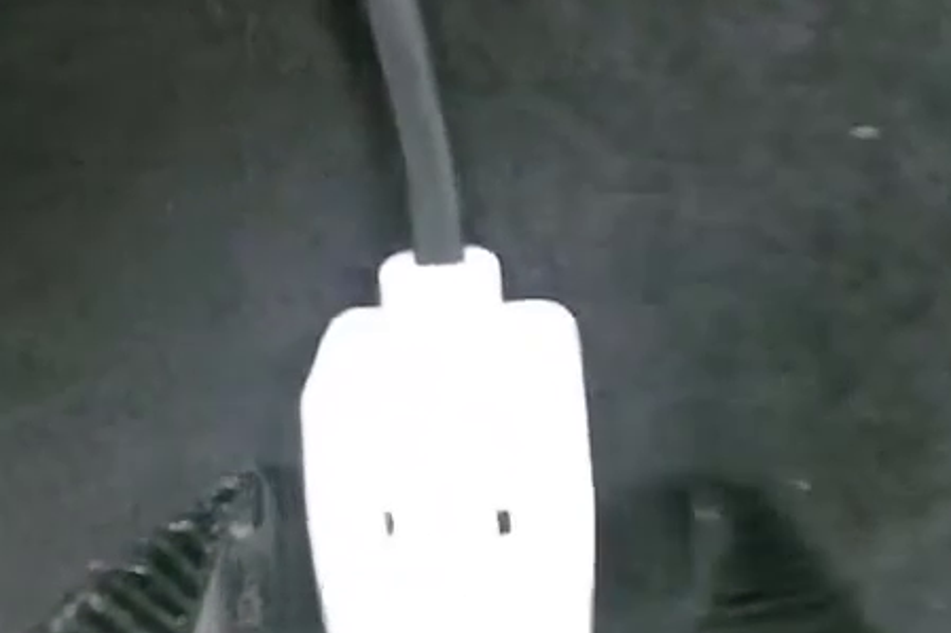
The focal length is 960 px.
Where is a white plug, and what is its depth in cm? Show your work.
Pixel: (443, 411)
Opposite edges: (319, 582), (594, 560)
Apparent span = sqrt((594 - 319)**2 + (582 - 560)**2) = 276 px
Actual span ~ 2.9 cm
Depth = focal length * actual span / apparent span = 960 * 2.9 / 276 = 10.1 cm
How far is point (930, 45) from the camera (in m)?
0.090
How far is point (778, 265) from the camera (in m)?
0.102
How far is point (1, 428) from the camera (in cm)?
12.3
